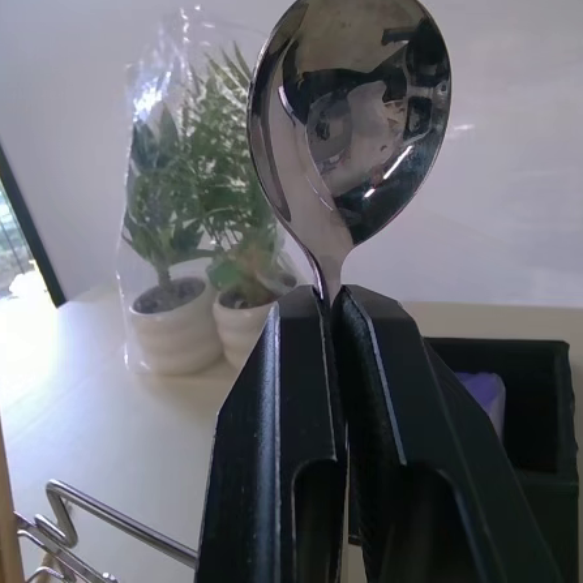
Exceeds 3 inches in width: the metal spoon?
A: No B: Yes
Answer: A: No
